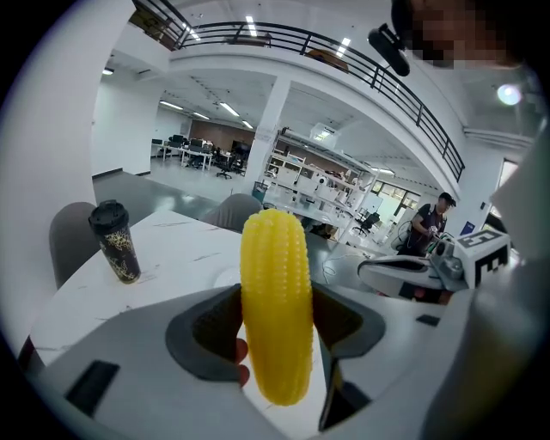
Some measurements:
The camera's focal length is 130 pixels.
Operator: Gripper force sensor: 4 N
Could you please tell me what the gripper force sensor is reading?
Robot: It reads 4 N.
Operator: Out of the corn cob @ (x=276, y=292) and the surface at (x=252, y=133), which is closer in?
Robot: The corn cob @ (x=276, y=292)
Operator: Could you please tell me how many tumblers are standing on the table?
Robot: There is one tumbler on the table.
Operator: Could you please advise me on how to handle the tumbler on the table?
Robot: Please grip it gently around the middle and keep it upright in case there is liquid inside.
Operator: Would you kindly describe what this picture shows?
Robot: A gripper is holding a yellow object beside a white marbled table in a bright, open workspace with desks, shelves and an upper balcony with a black railing.
Operator: dist the corn cob @ (x=276, y=292) to the surface at (x=316, y=320)?
Robot: 0.05 metres
Operator: Check whether the distance from the camera to the surface at (x=200, y=142) exceeds 2 metres. Yes or no?
Robot: Yes
